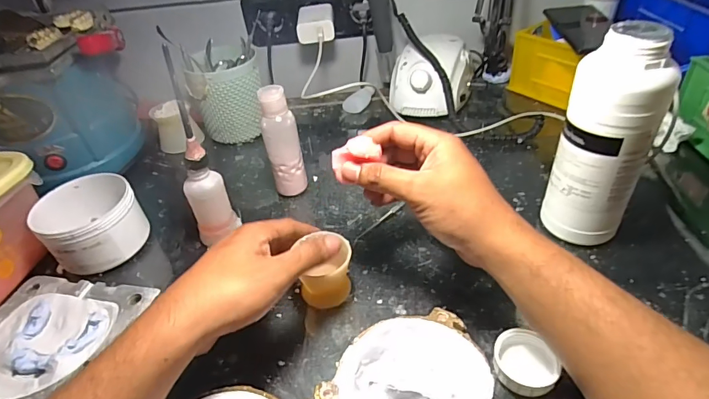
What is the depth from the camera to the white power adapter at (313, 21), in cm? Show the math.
Opposite edges: (315, 4), (315, 43)
Actual span across the line of sight ≈ 5.7 cm
Span in pixels = 43 - 4 = 39 px
Focal length ≈ 430 px
Distance = focal length × actual span / span in pixels = 430 × 5.7 / 39 = 62.8 cm
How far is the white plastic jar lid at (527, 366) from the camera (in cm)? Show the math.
Opposite edges: (492, 362), (560, 362)
Actual span across the line of sight ≈ 4.9 cm
Span in pixels = 560 - 492 = 68 px
Distance = focal length × actual span / span in pixels = 430 × 4.9 / 68 = 31.0 cm
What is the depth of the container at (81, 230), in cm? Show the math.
Opposite edges: (36, 237), (130, 184)
Actual span across the line of sight ≈ 11.1 cm
Span in pixels = √((130 - 36)² + (237 - 184)²) = 108 px
Distance = focal length × actual span / span in pixels = 430 × 11.1 / 108 = 44.2 cm
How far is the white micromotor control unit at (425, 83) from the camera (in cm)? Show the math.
Opposite edges: (391, 75), (472, 75)
Actual span across the line of sight ≈ 11.8 cm
Span in pixels = 472 - 391 = 81 px
Distance = focal length × actual span / span in pixels = 430 × 11.8 / 81 = 62.6 cm
